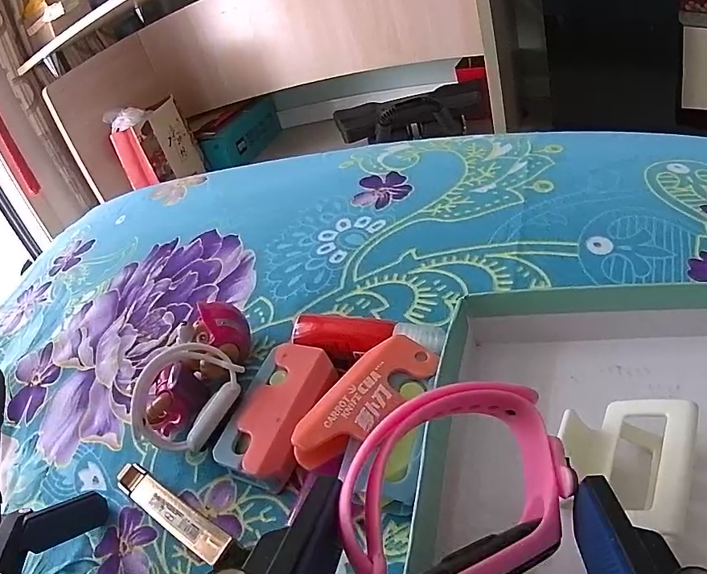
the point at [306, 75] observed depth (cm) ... 146.8
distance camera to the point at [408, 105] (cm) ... 100.9
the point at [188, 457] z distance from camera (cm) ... 23.4
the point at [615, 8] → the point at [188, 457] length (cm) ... 118.0
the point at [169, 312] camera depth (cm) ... 33.6
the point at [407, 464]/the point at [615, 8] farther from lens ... point at [615, 8]
